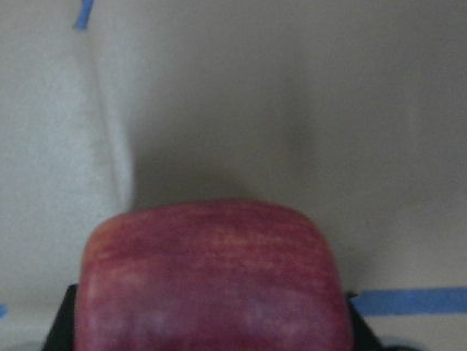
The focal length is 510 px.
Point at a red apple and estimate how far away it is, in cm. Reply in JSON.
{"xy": [212, 292], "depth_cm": 13.8}
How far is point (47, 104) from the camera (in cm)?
16.1
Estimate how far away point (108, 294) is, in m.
0.141
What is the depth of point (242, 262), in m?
0.142
